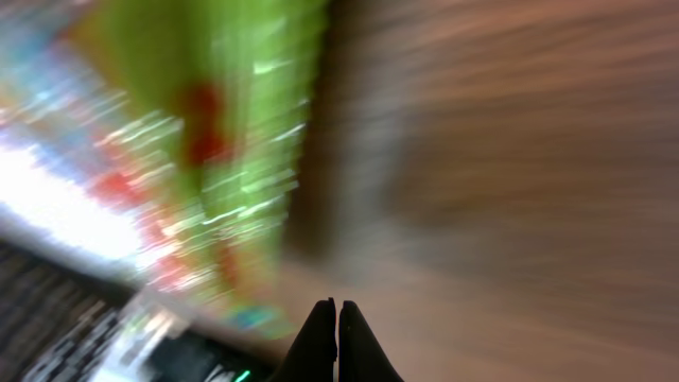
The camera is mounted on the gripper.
If I'm looking through this camera, how far away is the point at 427,233 in mm? ~91 millimetres
If I'm looking through this camera, how far away is the point at 262,145 in mm? ~84 millimetres
If I'm looking through this camera, how far away is the point at 535,289 in mm? ~91 millimetres
If I'm looking through this camera, how far away is the point at 656,328 in mm? ~83 millimetres
If I'm looking through this camera, how far away is the point at 441,172 in mm? ~73 millimetres
If I'm looking through this camera, how far away is the point at 393,211 in mm? ~90 millimetres
What distance separates the point at 255,55 from the camera in mm? ~66 millimetres
need distance the point at 427,233 to the point at 441,172
Measure in mm. ~24 millimetres
